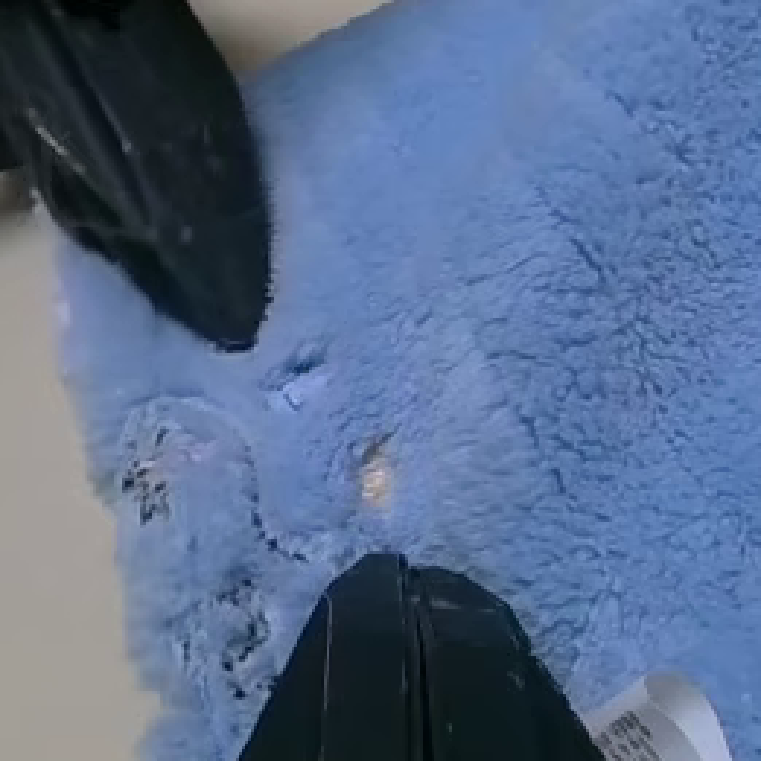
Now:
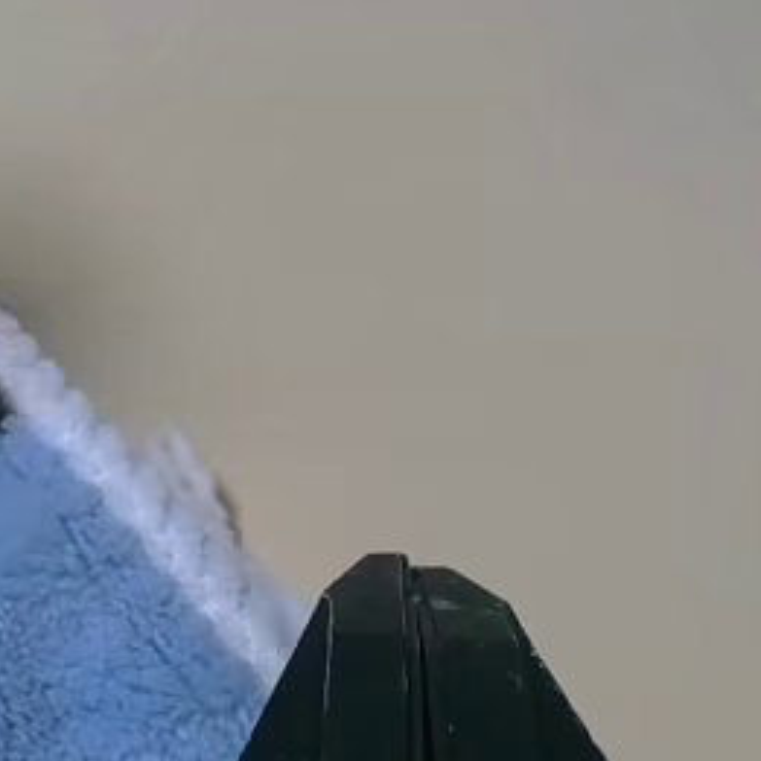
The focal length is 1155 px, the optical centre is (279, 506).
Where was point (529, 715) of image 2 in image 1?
on the gripper
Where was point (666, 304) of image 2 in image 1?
out of view
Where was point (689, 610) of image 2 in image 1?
out of view
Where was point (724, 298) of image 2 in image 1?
out of view
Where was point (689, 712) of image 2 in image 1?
out of view
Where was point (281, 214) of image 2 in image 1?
out of view
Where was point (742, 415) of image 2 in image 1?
out of view
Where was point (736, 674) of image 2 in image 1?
out of view
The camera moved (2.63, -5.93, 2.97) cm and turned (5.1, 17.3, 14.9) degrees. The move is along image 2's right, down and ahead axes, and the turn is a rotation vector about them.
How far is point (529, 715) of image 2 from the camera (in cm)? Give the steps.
In image 1: it moves with the camera, so can't triangulate
Depth ≈ 9.3 cm
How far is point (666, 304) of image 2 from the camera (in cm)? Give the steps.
In image 1: out of view, so can't triangulate
Depth ≈ 22.8 cm
